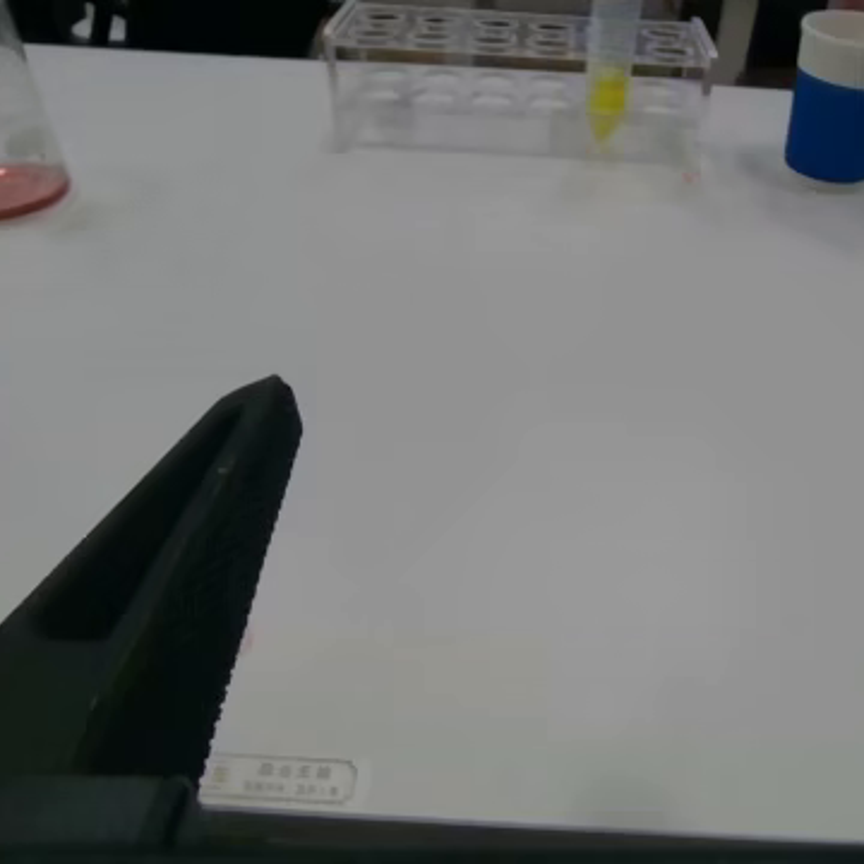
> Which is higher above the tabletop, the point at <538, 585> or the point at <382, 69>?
The point at <382, 69> is higher.
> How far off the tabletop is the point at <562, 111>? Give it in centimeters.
It's 2.7 centimeters up.
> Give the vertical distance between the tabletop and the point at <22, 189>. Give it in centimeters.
It's 1.7 centimeters up.
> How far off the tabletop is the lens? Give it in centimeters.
The camera is at 22.1 centimeters.
